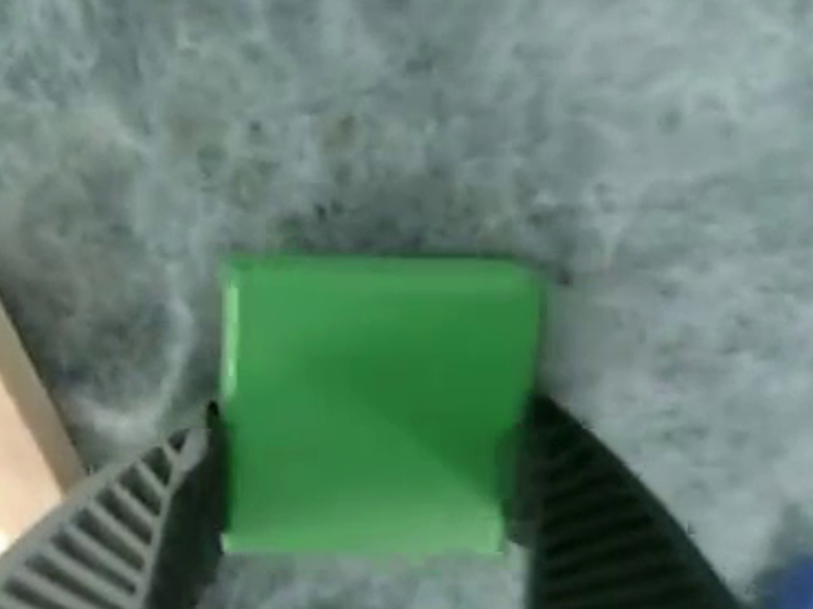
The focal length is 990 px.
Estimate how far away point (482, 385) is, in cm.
11.4
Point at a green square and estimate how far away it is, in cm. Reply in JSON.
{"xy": [376, 372], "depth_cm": 11.3}
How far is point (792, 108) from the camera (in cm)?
11.1
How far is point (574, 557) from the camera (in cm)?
9.6
